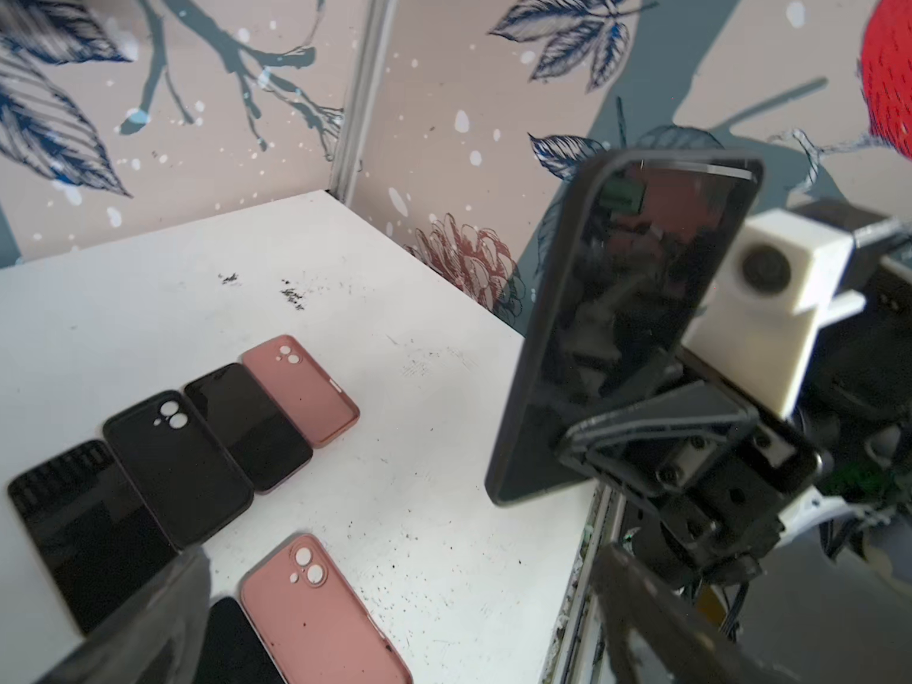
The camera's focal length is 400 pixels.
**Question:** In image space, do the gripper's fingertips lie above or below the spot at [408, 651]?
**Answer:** In the shot, the gripper's fingertips are above the spot at [408, 651].

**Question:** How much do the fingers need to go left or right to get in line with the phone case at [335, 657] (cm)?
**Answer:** 5.2 cm left to line up with the phone case at [335, 657].

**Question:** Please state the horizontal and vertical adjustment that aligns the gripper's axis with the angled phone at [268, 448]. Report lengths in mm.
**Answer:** In the tool frame, pointing the fingers straight at the angled phone at [268, 448] calls for a shift of 136 mm left and 200 mm down.

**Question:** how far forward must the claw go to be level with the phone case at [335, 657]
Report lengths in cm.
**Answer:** About 11.8 cm.

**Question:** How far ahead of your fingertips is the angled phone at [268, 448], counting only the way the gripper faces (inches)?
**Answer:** Around 10.4 in to go.

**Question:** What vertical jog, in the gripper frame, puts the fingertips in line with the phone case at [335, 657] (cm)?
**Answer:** In gripper coordinates, the vertical correction needed to align with the phone case at [335, 657] is 27.5 cm down.

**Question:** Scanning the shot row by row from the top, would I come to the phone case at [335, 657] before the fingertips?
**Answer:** No.

